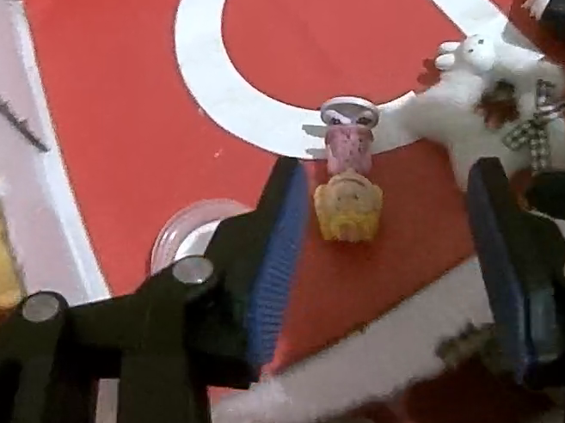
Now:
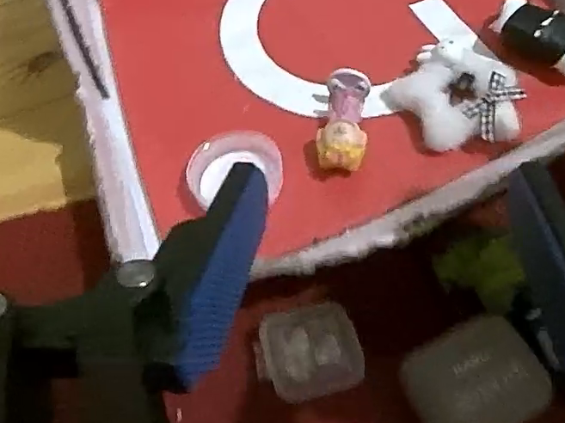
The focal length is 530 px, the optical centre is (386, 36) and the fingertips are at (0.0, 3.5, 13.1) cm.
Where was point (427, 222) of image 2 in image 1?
[480, 334]
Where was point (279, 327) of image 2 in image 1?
out of view
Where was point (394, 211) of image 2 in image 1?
[428, 289]
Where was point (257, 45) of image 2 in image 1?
[225, 59]
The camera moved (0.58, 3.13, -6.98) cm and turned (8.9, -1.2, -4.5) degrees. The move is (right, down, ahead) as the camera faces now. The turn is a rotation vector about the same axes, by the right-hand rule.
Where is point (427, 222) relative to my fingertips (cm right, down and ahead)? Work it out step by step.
Match in image 1: (480, 334)
Lens distortion: too large to triangulate
Depth ≈ 17.5 cm
Right of the camera ≈ 1.4 cm
Down from the camera ≈ 6.4 cm
Offset = (right, down, depth) − fingertips = (1.4, 6.4, 17.5) − (0.0, 3.5, 13.1) = (1.4, 2.9, 4.4) cm
Between the fingers? no
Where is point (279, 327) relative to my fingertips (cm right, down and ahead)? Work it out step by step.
Match in image 1: out of view, so can't triangulate
Depth ≈ 17.1 cm
Right of the camera ≈ -3.9 cm
Down from the camera ≈ 10.7 cm
Offset = (right, down, depth) − fingertips = (-3.9, 10.7, 17.1) − (0.0, 3.5, 13.1) = (-3.9, 7.2, 4.0) cm
Between the fingers? no
